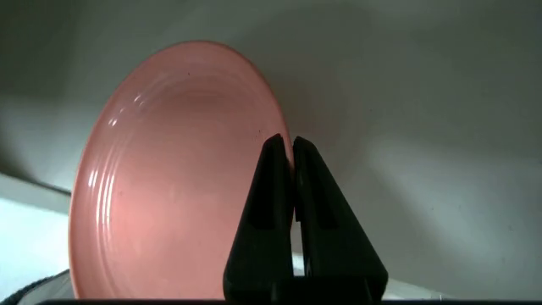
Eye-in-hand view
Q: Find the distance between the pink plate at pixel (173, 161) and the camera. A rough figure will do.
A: 17 cm.
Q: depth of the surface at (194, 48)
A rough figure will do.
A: 15 cm.
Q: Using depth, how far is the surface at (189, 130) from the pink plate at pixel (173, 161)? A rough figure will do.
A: 2 cm.
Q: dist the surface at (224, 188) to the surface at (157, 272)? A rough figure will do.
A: 7 cm.
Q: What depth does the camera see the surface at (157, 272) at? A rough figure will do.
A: 16 cm.
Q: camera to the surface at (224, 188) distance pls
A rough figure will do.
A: 15 cm.
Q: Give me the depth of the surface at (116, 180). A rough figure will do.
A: 18 cm.
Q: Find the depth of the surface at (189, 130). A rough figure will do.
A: 16 cm.
